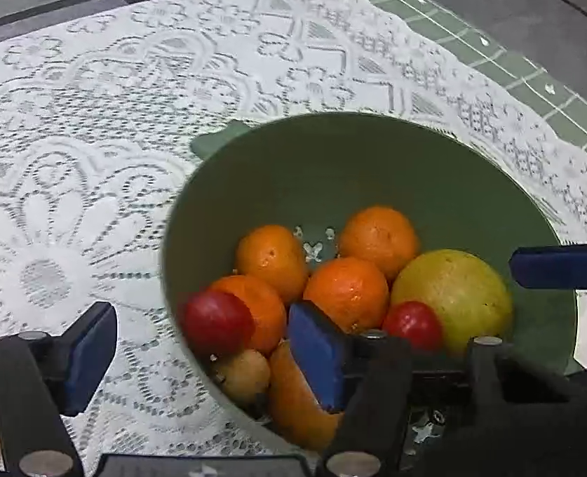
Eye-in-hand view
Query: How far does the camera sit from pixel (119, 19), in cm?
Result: ~48.1 cm
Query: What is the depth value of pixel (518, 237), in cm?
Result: ~26.9 cm
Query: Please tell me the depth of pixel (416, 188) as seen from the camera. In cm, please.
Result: ~30.4 cm
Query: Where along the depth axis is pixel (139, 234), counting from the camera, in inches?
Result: ~12.5 in
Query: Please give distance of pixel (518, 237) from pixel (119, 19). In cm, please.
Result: ~43.0 cm
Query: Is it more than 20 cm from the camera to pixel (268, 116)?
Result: Yep
